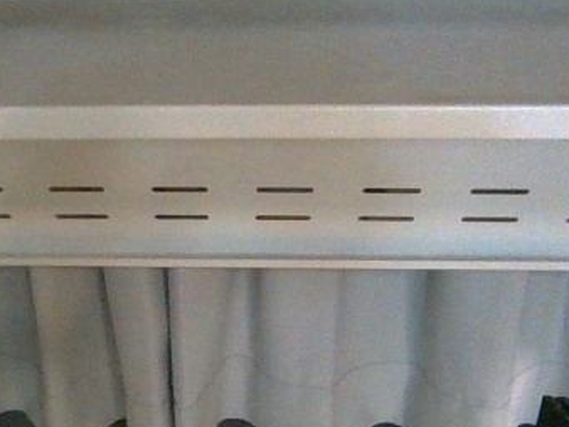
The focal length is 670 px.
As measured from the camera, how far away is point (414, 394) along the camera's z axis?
817mm

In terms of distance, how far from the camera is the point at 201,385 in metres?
0.74

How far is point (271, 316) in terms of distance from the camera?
0.70 metres

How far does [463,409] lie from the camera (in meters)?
0.79

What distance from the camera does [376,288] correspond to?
801 millimetres

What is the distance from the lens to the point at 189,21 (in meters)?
0.52

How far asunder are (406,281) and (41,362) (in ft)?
1.41

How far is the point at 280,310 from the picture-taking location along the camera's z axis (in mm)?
693

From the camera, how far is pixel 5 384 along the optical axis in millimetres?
765

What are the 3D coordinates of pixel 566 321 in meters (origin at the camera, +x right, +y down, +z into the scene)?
(0.333, 0.132, 0.844)

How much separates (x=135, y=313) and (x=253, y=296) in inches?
5.17

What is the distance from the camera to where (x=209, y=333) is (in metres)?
0.72

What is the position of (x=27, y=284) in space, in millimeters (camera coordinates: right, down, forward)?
(-288, 80, 721)

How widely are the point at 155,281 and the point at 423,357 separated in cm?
35.5

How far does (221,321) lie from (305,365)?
4.05 inches

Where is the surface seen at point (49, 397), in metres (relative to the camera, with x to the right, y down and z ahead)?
(-0.270, 0.213, 0.733)

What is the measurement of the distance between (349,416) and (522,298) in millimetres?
237
